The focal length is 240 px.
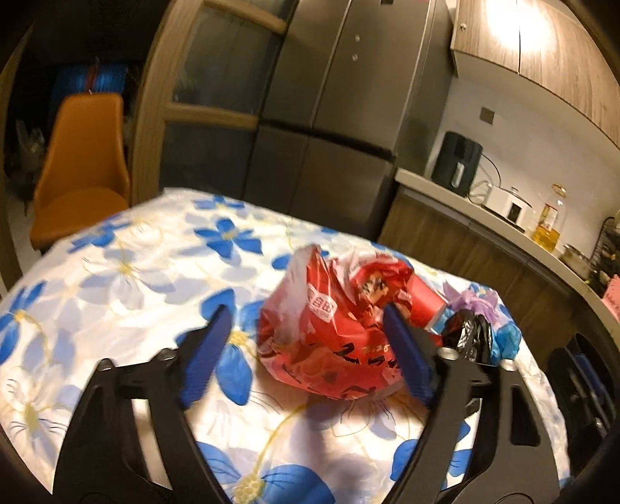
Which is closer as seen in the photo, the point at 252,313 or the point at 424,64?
the point at 252,313

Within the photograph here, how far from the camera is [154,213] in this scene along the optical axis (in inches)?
12.24

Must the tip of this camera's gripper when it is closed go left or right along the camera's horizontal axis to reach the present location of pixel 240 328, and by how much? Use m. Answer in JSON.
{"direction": "left", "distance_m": 0.056}

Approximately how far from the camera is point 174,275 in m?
0.212

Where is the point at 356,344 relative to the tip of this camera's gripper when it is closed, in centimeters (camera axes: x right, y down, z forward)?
(2.6, 1.8, -1.3)

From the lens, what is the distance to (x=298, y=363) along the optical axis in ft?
0.408

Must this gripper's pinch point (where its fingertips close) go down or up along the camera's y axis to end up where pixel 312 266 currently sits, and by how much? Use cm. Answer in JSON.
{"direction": "up", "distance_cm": 2.4}

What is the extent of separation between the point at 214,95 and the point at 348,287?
114.0 cm

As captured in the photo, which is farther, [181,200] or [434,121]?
[434,121]

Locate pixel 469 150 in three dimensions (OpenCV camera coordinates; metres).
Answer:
(0.795, -0.476, 0.891)

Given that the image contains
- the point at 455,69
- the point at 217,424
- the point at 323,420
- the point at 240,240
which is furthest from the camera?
the point at 455,69

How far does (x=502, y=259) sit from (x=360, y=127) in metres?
0.723

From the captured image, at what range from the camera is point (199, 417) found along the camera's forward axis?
0.351ft

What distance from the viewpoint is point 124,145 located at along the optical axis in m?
0.760

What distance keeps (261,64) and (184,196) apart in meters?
1.035

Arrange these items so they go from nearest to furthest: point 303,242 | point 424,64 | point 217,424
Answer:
1. point 217,424
2. point 303,242
3. point 424,64

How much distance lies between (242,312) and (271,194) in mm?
957

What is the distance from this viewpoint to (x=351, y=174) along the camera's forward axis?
835mm

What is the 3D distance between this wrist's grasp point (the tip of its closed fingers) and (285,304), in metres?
0.013

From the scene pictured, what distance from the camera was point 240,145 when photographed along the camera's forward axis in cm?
114.3

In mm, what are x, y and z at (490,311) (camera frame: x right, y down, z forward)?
(276, 97, 268)

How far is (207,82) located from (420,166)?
1.135 meters

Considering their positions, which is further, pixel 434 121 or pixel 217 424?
pixel 434 121

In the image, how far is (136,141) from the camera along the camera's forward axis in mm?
693

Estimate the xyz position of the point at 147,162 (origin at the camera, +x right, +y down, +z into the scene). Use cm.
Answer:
(-67.0, -35.4, 77.4)

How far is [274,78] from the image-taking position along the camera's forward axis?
0.950 m

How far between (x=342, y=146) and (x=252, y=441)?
0.892 meters
